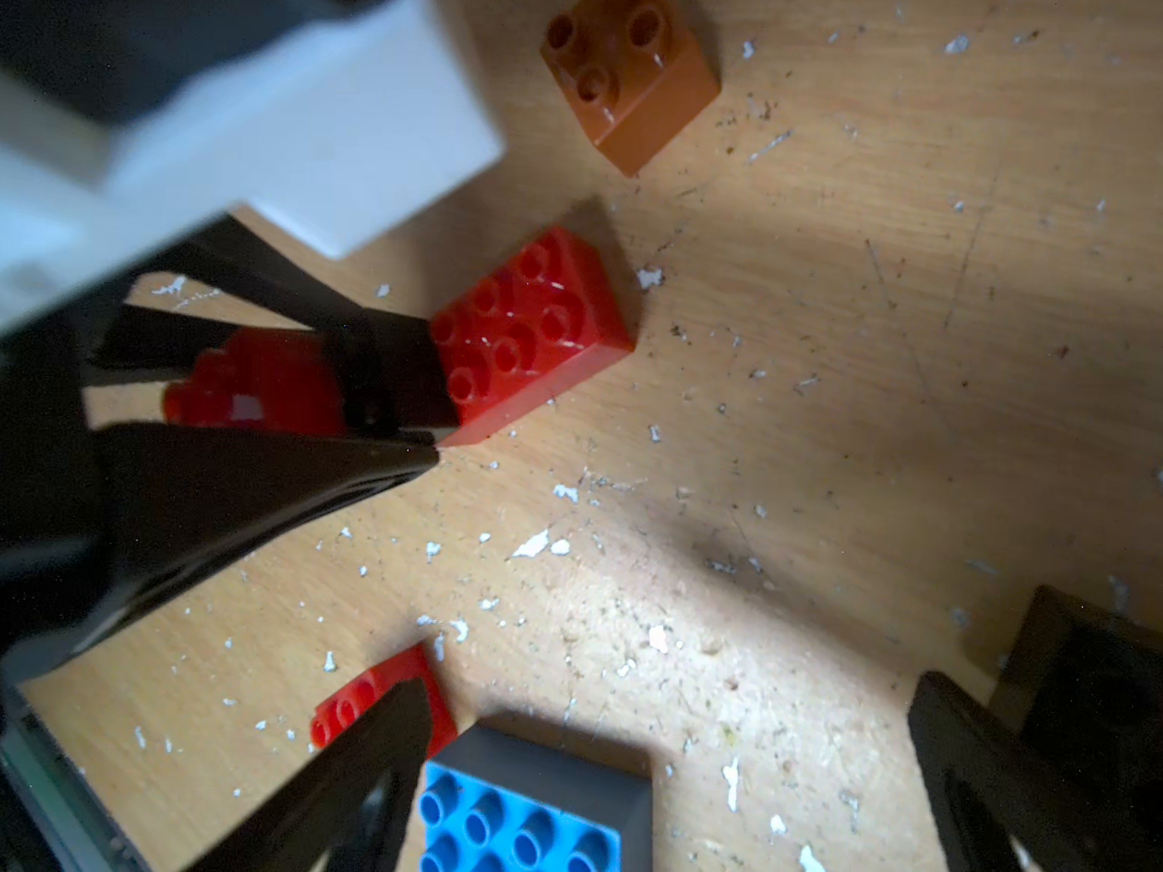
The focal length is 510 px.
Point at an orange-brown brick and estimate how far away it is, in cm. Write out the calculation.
Position in the image: (630, 70)
Edges: (569, 106), (687, 20)
Apparent span = sqrt((687 - 569)^2 + (106 - 20)^2) = 146 px
Physical span: about 3.2 cm
Depth = focal length * physical span / apparent span = 510 * 3.2 / 146 = 11.2 cm
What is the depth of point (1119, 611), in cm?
9.8
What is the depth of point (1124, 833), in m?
0.062
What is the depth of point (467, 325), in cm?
13.7
